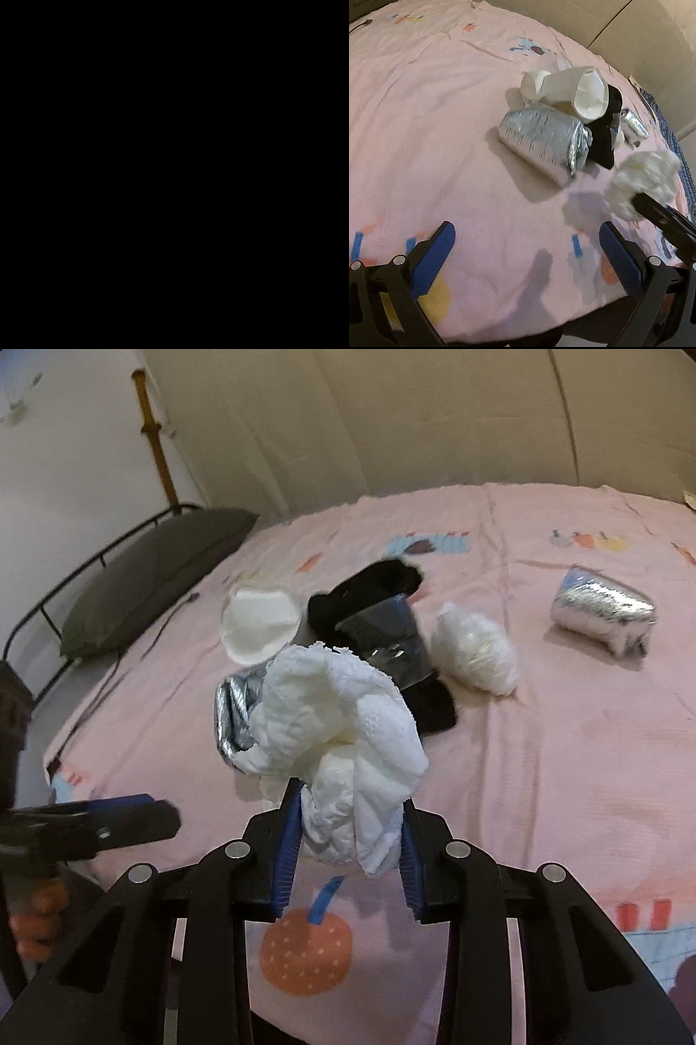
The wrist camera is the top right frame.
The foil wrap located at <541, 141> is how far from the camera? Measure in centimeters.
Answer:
15.0 centimeters
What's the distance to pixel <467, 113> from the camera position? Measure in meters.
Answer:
0.175 meters
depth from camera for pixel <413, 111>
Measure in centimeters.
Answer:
14.6 centimeters
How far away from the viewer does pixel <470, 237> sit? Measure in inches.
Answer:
4.8 inches
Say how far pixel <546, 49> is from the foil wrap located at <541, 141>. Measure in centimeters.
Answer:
38.8 centimeters
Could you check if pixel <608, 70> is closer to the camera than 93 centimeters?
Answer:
yes
